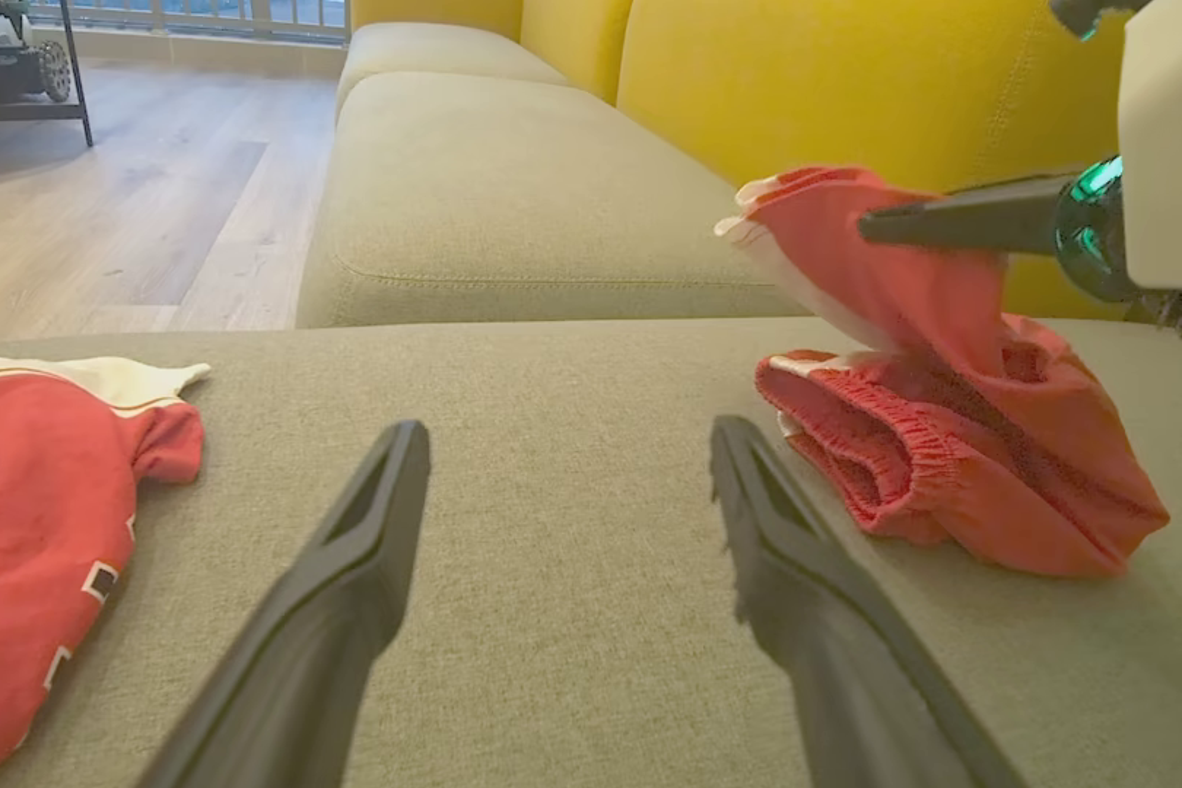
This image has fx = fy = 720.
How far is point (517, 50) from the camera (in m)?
2.149
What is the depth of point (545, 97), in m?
1.386
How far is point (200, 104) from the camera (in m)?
2.670
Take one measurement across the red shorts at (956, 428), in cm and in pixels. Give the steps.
Real size ≈ 21.1 cm
Edge pixels: (767, 178), (1068, 577)
Size in pixels = sqrt((1068 - 767)^2 + (577 - 178)^2) = 500 px
